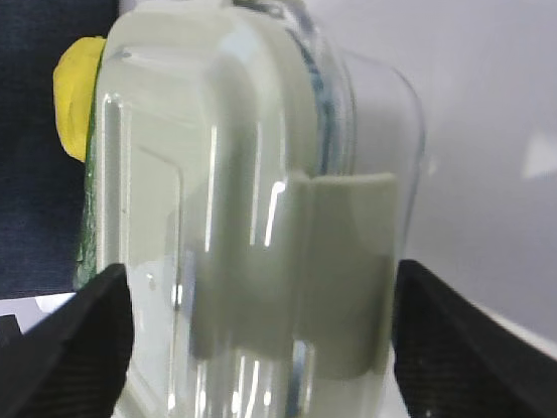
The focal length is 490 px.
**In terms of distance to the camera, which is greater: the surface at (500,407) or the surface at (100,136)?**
The surface at (100,136)

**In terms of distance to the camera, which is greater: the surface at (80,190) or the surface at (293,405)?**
The surface at (80,190)

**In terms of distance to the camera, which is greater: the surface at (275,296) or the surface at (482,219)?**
The surface at (482,219)

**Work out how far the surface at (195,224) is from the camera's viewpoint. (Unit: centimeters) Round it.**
About 11 cm

